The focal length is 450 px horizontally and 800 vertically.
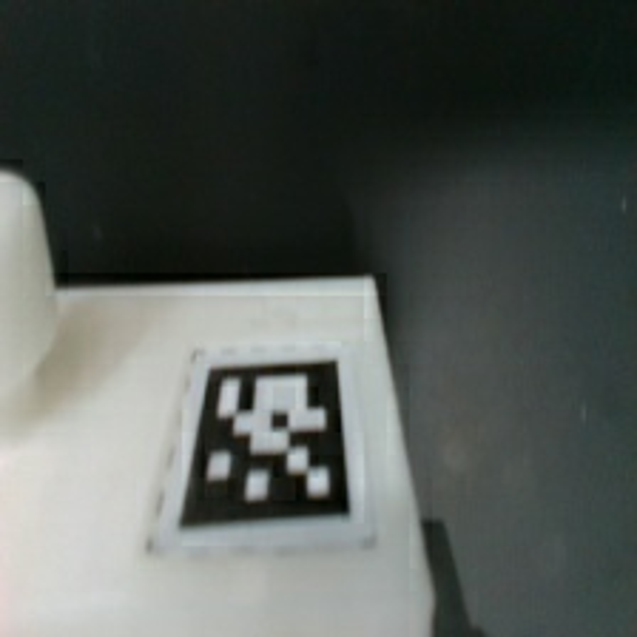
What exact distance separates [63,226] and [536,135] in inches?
3.57

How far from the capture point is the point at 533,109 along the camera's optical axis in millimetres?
85

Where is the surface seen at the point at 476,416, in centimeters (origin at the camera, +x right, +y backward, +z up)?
(3.5, -10.2, -1.3)

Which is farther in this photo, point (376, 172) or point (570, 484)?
point (570, 484)

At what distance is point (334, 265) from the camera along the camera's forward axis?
9.1cm

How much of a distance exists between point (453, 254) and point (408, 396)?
0.80 inches

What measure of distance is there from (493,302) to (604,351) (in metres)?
0.027

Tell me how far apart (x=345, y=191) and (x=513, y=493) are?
0.195ft

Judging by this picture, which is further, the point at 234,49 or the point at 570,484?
the point at 570,484

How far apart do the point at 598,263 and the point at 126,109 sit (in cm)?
9.4

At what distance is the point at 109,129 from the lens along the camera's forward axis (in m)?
0.082

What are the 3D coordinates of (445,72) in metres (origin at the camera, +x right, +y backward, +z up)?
(0.022, -0.082, 0.025)

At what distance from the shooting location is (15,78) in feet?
0.260

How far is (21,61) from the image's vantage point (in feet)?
0.258

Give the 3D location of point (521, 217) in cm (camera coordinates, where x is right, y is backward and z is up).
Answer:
(4.0, -9.0, 1.1)

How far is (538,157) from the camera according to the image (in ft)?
0.285

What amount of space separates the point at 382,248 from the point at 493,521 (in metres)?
0.050

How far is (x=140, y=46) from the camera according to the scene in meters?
0.079

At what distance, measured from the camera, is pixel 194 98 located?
0.081 m

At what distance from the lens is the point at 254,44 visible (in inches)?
3.13
